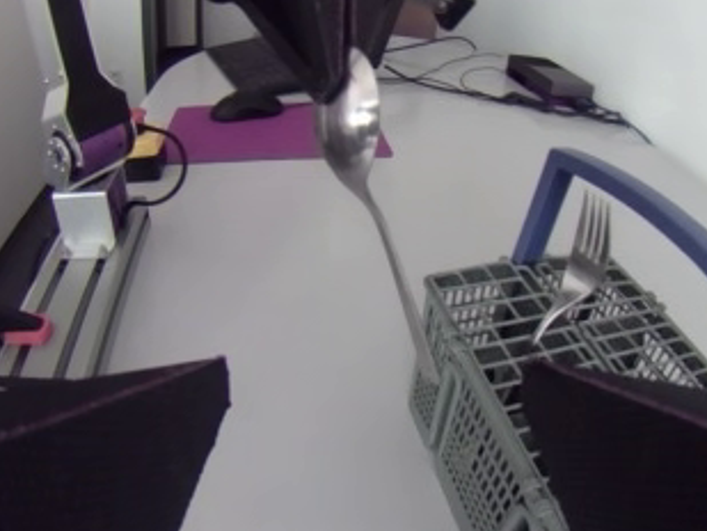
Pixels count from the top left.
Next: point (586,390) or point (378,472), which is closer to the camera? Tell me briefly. Point (586,390) is the nearer one.
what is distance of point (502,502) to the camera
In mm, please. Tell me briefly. It's about 236 millimetres away.
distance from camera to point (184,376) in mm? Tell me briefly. I'd estimate 88 millimetres.
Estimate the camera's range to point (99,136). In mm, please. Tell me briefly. The camera is 419 millimetres from point (99,136).
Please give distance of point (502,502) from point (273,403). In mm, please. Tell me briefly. My estimate is 198 millimetres.
